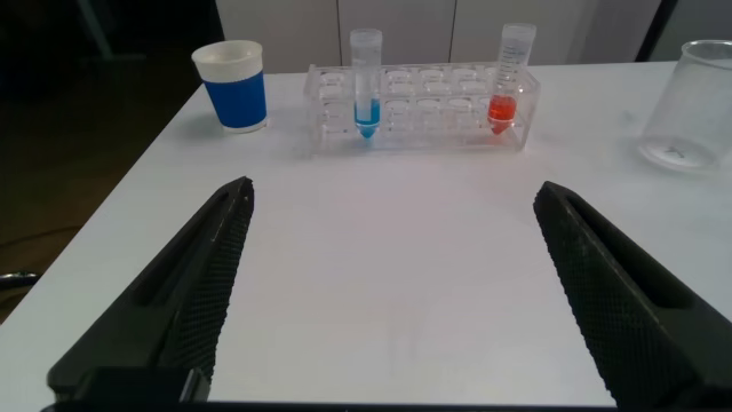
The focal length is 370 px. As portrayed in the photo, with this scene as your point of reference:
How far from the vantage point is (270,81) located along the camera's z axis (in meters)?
0.576

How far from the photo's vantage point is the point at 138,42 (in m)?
3.106

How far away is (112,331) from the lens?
0.219 feet

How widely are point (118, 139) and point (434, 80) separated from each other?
6.959 ft

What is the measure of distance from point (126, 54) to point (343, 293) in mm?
3499

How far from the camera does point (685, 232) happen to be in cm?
31.0

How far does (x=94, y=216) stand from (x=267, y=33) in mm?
1004

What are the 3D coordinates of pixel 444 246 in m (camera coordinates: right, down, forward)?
(0.070, 0.035, 0.306)

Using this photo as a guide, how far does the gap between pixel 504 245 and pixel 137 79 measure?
116.76 inches

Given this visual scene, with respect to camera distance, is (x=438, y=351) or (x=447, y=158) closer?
(x=438, y=351)

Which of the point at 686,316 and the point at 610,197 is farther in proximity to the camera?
the point at 610,197

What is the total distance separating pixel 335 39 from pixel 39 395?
1319 mm

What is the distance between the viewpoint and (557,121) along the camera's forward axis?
455mm

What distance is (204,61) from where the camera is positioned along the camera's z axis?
15.74 inches

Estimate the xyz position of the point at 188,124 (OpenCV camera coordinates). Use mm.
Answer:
(-225, -106, 484)

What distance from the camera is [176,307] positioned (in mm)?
72

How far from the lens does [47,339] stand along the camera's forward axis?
0.253 metres

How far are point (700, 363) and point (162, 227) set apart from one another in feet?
1.189

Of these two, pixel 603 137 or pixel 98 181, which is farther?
pixel 98 181

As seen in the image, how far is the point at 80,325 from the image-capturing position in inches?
10.27

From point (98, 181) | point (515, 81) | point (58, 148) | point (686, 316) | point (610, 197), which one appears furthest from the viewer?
point (58, 148)

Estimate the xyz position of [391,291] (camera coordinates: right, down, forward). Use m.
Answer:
(0.024, 0.064, 0.274)

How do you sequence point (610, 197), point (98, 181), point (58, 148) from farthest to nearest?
point (58, 148), point (98, 181), point (610, 197)
